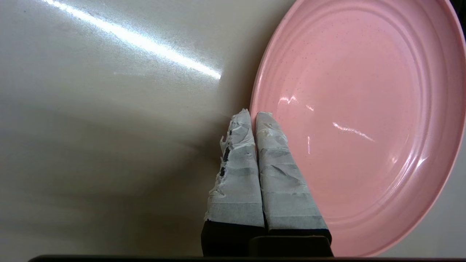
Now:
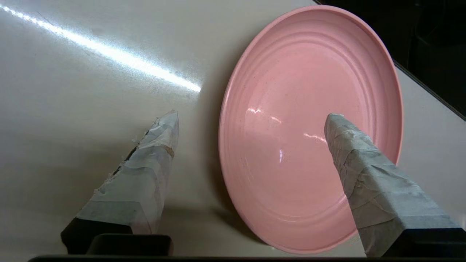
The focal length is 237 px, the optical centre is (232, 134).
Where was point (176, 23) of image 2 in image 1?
out of view
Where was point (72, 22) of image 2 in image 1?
out of view
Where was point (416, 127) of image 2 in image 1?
out of view
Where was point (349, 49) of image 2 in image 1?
[408, 20]
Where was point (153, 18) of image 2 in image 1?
out of view
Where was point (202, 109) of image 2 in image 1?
[224, 93]
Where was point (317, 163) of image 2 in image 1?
[355, 161]
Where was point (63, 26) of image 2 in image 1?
out of view
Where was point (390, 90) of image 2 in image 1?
[455, 73]
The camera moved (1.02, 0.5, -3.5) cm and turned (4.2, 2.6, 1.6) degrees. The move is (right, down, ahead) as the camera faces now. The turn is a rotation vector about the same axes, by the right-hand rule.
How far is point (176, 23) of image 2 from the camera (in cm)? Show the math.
Same point in image 1: out of view, so can't triangulate
Estimated depth ≈ 15.8 cm
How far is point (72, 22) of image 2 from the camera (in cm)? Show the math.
Same point in image 1: out of view, so can't triangulate
Estimated depth ≈ 13.3 cm
